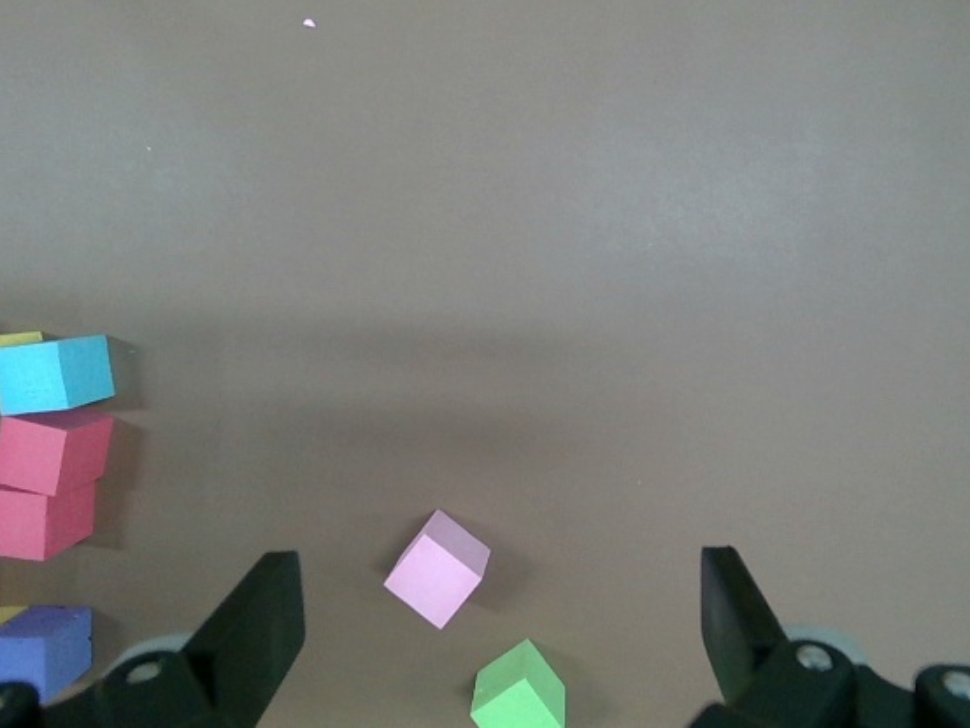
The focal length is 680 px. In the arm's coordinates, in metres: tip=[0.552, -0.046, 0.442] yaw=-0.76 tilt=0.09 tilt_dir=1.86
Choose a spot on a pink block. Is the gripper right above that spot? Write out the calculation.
Pink block: at (435, 574)
Going straight down, the gripper lands at: (570, 340)
Error right in the picture ~ -0.114 m
Error up in the picture ~ -0.191 m
Picture right, in the arm's axes = (cos(yaw), sin(yaw)) = (cos(-0.76), sin(-0.76)) = (0.725, -0.689)
Picture up, in the arm's axes = (-sin(yaw), cos(yaw)) = (0.689, 0.725)
Move = error right * picture right + error up * picture up = -0.114 * (0.725, -0.689) + (-0.191) * (0.689, 0.725) = (-0.214, -0.060) m
Target = tip + move = (0.552, -0.046) + (-0.214, -0.060) = (0.338, -0.106) m
Length of the move = sqrt((-0.214)**2 + (-0.060)**2) = 0.222 m
Lined up (within 0.02 m)? 0.222 >= 0.02, so no
